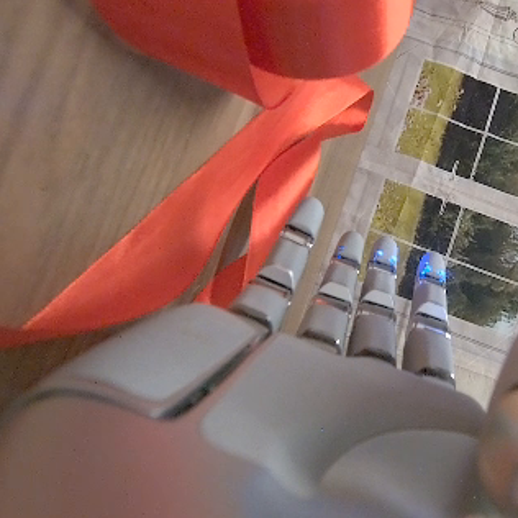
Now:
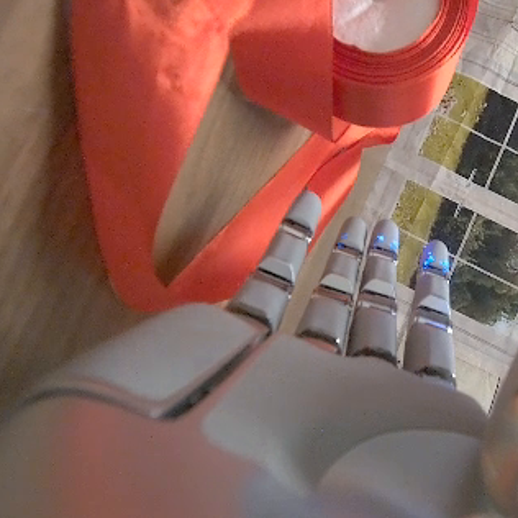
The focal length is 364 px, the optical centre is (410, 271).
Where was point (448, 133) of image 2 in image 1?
[425, 125]
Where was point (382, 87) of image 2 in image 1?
[311, 0]
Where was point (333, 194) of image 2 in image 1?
[292, 187]
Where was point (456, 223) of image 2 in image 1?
[442, 221]
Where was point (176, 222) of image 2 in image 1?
[29, 225]
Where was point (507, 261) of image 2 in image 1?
[501, 255]
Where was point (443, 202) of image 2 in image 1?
[426, 199]
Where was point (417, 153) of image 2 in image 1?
[393, 149]
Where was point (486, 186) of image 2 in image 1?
[470, 177]
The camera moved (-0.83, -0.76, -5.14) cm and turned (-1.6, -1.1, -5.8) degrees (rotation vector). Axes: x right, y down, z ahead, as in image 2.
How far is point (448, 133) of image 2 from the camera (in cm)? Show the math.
In image 1: (425, 125)
Lens distortion: small, but non-square pixels can throw off triangulation
Depth ≈ 61.4 cm
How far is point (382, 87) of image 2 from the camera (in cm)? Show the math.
In image 1: (311, 0)
Lens distortion: small, but non-square pixels can throw off triangulation
Depth ≈ 16.4 cm
